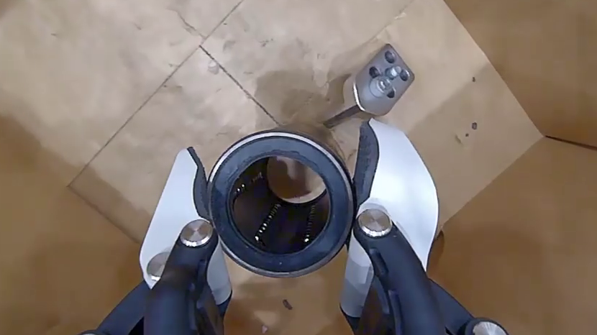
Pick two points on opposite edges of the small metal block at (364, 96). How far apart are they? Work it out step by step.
Real size ≈ 5.3 cm
Edge pixels: (331, 127), (404, 62)
Size in pixels = √((404 − 331)² + (127 − 62)²) = 98 px
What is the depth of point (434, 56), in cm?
19.6
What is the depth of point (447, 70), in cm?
19.8
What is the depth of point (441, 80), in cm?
19.9
